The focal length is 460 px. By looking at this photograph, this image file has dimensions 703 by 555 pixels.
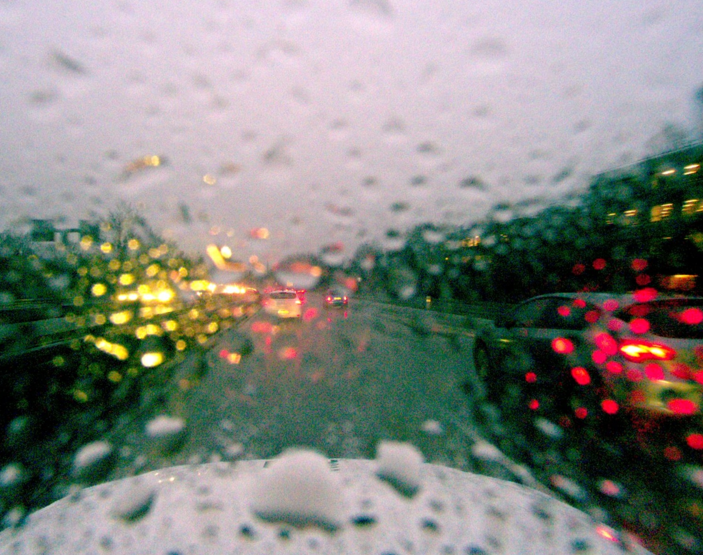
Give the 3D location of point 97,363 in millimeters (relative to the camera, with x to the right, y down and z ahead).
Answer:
(-4895, 1620, 8159)

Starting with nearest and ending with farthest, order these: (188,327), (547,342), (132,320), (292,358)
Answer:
(547,342) → (132,320) → (188,327) → (292,358)

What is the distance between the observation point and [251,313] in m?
19.1

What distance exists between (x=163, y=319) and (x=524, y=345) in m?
9.57

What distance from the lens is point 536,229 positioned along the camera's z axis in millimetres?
45181

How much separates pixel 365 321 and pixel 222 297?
4044 centimetres

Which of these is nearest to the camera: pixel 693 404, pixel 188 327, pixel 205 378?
pixel 693 404

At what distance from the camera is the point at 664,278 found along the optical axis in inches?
1426

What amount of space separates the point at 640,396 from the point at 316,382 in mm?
4419

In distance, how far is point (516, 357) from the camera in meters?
6.70

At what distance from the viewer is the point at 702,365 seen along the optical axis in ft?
13.0

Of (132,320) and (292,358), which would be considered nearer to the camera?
(132,320)

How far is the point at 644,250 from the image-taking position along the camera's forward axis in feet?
123

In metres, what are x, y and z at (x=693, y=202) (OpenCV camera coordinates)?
(21.53, -4.71, 32.39)

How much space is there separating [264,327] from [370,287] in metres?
45.1

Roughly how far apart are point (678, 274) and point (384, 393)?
123 ft

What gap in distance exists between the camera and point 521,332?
21.6 ft

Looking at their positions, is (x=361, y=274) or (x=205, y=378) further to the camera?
(x=361, y=274)

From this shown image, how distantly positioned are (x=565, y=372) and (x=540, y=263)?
1686 inches

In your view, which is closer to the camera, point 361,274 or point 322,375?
point 322,375

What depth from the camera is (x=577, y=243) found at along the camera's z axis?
4672cm

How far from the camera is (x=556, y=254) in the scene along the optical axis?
43.4 meters

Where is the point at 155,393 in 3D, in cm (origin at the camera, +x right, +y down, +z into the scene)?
(-296, 173, 649)
